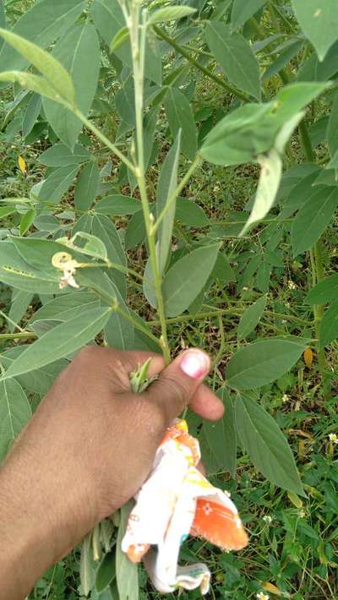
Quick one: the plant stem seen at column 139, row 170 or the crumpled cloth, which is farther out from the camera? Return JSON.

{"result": "crumpled cloth"}

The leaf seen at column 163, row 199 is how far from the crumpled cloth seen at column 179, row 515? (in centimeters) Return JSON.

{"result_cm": 33.0}

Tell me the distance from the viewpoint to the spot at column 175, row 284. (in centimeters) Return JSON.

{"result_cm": 90.9}

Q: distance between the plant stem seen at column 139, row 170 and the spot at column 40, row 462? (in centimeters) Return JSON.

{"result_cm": 34.5}

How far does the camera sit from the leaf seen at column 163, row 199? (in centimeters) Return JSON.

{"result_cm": 92.4}

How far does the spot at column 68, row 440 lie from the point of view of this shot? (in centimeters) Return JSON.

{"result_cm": 91.9}

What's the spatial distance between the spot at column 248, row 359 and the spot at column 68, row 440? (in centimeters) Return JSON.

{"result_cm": 23.6}

